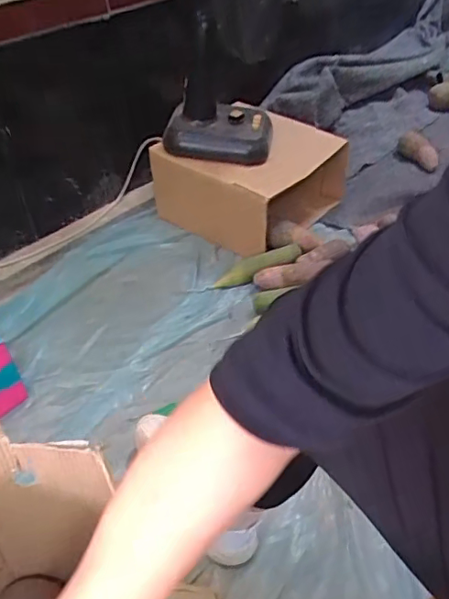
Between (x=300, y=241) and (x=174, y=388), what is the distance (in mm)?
496

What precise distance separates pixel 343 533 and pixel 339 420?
512 millimetres

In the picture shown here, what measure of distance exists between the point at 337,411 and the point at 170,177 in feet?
3.58

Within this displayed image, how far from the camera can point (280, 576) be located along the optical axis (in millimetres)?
675

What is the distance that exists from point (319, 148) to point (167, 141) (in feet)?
1.19

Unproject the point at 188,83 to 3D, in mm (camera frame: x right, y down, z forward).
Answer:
(-81, -490, 1289)

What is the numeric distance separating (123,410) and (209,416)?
673mm

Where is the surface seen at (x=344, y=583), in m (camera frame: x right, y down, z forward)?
(0.161, 0.383, 0.674)

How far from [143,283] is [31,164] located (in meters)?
0.36

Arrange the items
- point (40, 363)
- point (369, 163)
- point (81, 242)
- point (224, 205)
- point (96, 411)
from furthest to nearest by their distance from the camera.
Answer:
point (369, 163)
point (224, 205)
point (81, 242)
point (40, 363)
point (96, 411)

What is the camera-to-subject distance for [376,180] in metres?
1.57

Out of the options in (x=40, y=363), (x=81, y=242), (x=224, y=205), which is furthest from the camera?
(x=224, y=205)

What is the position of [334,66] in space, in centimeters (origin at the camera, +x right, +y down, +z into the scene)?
(37.7, -78.6, 189.7)

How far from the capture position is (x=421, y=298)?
254 millimetres

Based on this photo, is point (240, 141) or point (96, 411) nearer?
point (96, 411)

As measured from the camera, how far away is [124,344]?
1.05 metres

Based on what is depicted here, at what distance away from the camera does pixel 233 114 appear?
1.28 metres

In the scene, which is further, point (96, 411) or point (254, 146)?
point (254, 146)

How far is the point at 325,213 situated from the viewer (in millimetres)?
1443

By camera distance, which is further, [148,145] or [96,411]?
[148,145]

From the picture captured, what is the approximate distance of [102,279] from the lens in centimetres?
119.8

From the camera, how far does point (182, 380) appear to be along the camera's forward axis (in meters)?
0.96

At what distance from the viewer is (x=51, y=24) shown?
1108mm
